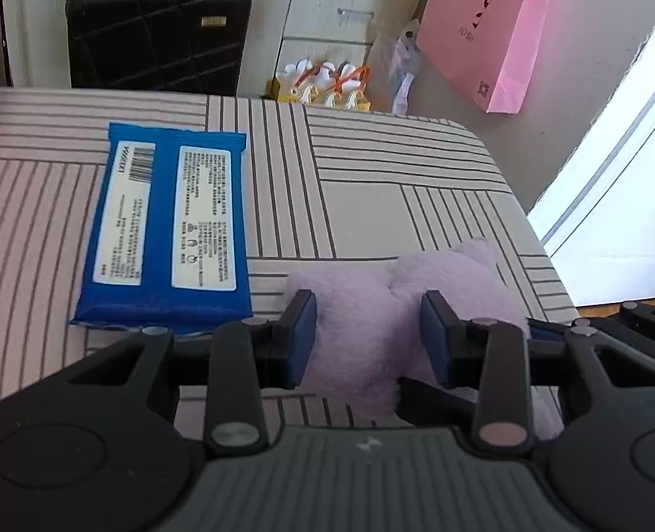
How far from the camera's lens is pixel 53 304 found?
0.188m

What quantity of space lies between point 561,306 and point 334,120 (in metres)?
0.209

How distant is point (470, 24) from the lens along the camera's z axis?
0.744m

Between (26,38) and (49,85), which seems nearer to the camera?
(26,38)

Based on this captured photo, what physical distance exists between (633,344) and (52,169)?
0.303m

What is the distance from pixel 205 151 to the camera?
24.8 centimetres

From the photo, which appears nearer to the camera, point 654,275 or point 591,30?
point 591,30

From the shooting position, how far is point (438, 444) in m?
0.060

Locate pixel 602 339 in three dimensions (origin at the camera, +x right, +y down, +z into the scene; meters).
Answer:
(0.063, 0.019, 0.091)

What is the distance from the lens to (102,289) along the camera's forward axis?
0.614ft

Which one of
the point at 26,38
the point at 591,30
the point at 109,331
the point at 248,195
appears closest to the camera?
the point at 109,331

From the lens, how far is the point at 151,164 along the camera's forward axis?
232mm

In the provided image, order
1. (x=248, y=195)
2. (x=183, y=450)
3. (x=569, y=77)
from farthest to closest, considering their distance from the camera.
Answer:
(x=569, y=77), (x=248, y=195), (x=183, y=450)

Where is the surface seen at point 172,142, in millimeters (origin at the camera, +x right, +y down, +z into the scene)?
(-90, -68, 246)

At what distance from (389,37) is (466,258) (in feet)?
3.298

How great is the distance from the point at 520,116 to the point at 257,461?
0.841 meters

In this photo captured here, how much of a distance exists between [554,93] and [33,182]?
0.755 metres

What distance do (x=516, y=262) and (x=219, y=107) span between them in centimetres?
22.8

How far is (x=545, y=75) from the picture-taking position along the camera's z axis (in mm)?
679

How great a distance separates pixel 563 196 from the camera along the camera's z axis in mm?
735

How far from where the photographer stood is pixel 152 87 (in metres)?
0.786

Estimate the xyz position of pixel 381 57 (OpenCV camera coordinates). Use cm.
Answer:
(13.4, -53.4, 107.8)
